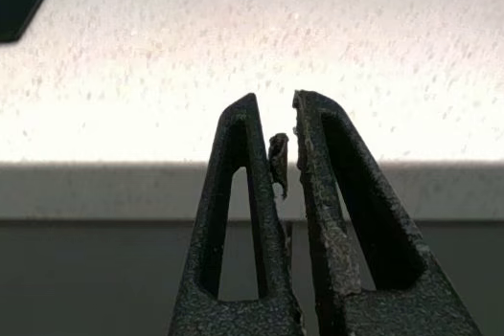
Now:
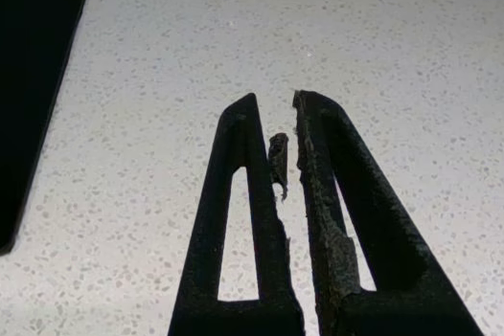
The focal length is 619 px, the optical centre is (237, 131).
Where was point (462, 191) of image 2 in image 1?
[425, 2]
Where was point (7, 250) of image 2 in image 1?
[15, 39]
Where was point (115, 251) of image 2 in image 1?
[112, 39]
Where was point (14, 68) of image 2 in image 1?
out of view
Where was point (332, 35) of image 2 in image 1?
out of view
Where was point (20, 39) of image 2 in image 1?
out of view
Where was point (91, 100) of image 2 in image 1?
out of view
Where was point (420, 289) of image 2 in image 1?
on the gripper
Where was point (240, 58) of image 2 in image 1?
out of view
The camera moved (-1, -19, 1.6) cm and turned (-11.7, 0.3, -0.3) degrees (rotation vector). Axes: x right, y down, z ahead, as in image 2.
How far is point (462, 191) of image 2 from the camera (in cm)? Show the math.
In image 1: (425, 2)
Lens distortion: small
Corrected for the turn = (425, 2) rotated by (11.7, -0.3, 0.3) degrees = (435, -136)
Parallax in y = -136 - 191 = -327 px
Pixels from centre = -136 - 131 = -267 px
Depth = (focal length · move down - pixels from centre · move ahead) / parallax = (619 · (-19) - (-267) · 1.6) / (-327) = (-11761 - (-427.2)) / (-327) = -11333.8 / (-327) = 34.7 cm
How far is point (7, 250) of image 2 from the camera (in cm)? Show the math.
In image 1: (15, 39)
Lens distortion: small
Corrected for the turn = (15, 39) rotated by (11.7, -0.3, 0.3) degrees = (0, -98)
Parallax in y = -98 - 250 = -348 px
Pixels from centre = -98 - 131 = -229 px
Depth = (focal length · move down - pixels from centre · move ahead) / parallax = (619 · (-19) - (-229) · 1.6) / (-348) = (-11761 - (-366.4)) / (-348) = -11394.6 / (-348) = 32.7 cm
